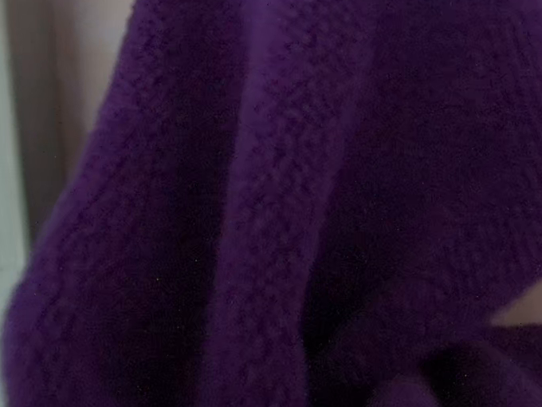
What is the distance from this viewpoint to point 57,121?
10.6 cm

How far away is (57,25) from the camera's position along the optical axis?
0.330 ft

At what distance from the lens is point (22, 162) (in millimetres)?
102

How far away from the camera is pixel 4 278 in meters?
0.109

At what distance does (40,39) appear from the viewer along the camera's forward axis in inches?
3.91

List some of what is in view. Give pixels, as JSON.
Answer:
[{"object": "cloth", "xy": [349, 157]}]
